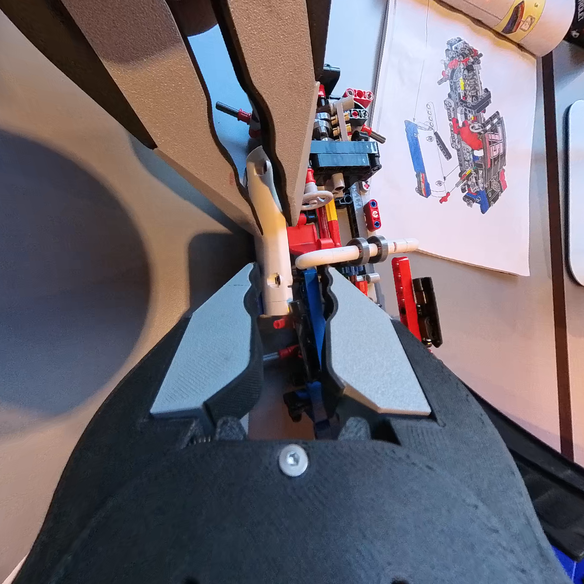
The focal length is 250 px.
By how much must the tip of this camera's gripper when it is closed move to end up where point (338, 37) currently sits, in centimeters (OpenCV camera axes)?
(4.0, -20.3, 5.6)

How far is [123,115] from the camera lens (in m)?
0.080

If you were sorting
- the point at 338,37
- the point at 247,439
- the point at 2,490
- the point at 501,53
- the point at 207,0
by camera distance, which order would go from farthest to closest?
the point at 501,53 > the point at 338,37 > the point at 2,490 > the point at 207,0 > the point at 247,439

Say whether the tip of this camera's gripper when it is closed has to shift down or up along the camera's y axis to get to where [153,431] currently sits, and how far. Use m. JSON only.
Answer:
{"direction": "down", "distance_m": 0.047}

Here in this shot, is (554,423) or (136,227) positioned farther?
(554,423)

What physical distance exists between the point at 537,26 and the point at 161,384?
1.450 ft

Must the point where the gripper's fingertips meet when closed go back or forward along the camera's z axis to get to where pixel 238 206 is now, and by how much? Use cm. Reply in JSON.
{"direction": "back", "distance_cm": 4.0}

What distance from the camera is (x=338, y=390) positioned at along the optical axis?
0.070 meters

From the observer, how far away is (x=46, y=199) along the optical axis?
0.482 feet

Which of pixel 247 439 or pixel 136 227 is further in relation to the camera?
pixel 136 227

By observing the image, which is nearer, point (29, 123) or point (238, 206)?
point (238, 206)

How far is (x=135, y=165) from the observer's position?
161mm

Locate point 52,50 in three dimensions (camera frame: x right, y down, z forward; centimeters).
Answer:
(-6.5, -6.6, 6.7)

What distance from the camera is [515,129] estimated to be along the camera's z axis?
26.0cm

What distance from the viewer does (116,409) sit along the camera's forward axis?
6.2cm

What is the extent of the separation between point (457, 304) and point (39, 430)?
321mm

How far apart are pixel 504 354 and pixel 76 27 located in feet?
1.146

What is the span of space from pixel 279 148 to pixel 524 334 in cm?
30.7

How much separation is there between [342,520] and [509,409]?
0.975ft

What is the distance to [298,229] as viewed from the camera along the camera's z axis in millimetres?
154

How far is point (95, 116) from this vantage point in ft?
0.511

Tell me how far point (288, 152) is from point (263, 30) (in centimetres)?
3.6

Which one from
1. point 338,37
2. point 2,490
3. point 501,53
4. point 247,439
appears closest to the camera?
point 247,439

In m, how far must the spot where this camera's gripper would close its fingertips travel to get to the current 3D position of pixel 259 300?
0.027

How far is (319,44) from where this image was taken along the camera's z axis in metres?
0.084

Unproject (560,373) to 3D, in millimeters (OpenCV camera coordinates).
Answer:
(290, 88, 265)

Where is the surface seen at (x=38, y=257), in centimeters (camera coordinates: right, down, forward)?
(-14.9, -2.0, 14.5)
